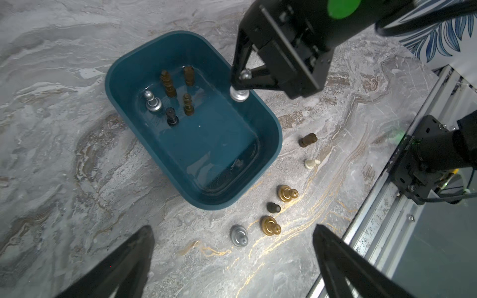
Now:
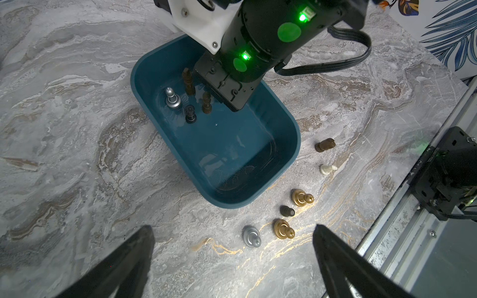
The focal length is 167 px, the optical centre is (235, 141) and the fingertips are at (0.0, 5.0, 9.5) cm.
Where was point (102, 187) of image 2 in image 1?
[81, 198]
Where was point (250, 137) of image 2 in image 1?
[234, 136]
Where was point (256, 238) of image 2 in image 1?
[243, 237]
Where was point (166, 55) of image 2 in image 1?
[143, 58]
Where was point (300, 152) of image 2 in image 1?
[284, 148]
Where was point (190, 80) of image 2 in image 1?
[170, 81]
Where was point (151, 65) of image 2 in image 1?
[128, 68]
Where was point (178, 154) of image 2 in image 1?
[159, 158]
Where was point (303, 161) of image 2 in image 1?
[288, 157]
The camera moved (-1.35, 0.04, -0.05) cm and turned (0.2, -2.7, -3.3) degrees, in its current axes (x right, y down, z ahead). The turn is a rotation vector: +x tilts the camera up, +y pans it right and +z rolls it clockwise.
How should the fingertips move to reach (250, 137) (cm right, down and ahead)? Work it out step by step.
Match in image 1: (234, 136)
Lens distortion: small
Corrected for the turn = (234, 136) rotated by (-0.2, 2.7, 3.3) degrees = (242, 137)
Disparity in x = 242 - 250 = -8 px, too small to triangulate
Depth by eye ≈ 29.2 cm
Right of the camera = (x - centre x) × depth / focal length = (250 - 235) × 29.2 / 167 = 2.6 cm
Down from the camera = (y - centre y) × depth / focal length = (137 - 141) × 29.2 / 167 = -0.7 cm
Offset = (right, down, depth) - fingertips = (2.6, -0.7, 29.2) - (0.0, 5.0, 9.5) = (2.6, -5.7, 19.7) cm
Between the fingers? no
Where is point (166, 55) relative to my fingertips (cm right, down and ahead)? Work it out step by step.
Match in image 1: (143, 58)
Lens distortion: small
Corrected for the turn = (143, 58) rotated by (-0.2, 2.7, 3.3) degrees = (158, 56)
Disparity in x = 158 - 166 = -8 px, too small to triangulate
Depth by eye ≈ 25.8 cm
Right of the camera ≈ -10.7 cm
Down from the camera ≈ -12.3 cm
Offset = (right, down, depth) - fingertips = (-10.7, -12.3, 25.8) - (0.0, 5.0, 9.5) = (-10.7, -17.3, 16.3) cm
Between the fingers? no
